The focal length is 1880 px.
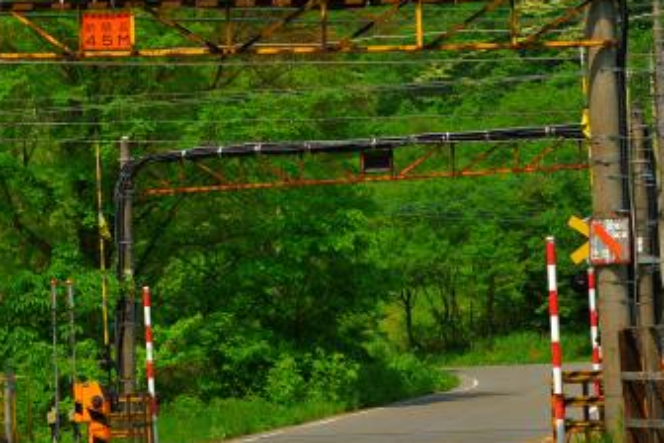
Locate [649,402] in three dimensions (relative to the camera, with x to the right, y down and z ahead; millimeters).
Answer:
(3473, 1978, 20710)

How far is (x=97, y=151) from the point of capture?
137ft

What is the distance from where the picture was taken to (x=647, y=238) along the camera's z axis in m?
33.4

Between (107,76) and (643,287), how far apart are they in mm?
22151

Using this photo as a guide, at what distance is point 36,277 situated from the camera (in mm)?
41366

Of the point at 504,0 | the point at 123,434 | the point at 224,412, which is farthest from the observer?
the point at 224,412

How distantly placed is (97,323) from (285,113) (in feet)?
21.4

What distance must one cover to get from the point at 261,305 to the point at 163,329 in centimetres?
506

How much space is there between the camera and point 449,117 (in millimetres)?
78865

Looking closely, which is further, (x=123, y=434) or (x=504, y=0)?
(x=123, y=434)

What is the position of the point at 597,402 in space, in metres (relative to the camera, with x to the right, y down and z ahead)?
(3.39, 2.30, 24.11)

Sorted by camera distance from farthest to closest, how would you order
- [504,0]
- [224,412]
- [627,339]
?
[224,412] > [504,0] > [627,339]

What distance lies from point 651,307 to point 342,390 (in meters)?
25.4

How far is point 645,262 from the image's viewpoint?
2377 cm

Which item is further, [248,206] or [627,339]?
[248,206]

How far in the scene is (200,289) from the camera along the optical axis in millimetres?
46335

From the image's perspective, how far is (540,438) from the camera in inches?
1237

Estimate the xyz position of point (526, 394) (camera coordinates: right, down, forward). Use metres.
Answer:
(5.41, 4.80, 52.52)

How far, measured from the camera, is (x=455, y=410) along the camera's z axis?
4416 cm

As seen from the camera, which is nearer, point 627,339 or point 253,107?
point 627,339

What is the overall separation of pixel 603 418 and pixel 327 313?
25772 mm

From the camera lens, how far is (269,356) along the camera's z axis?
46.3 meters

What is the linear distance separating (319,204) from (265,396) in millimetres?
4964
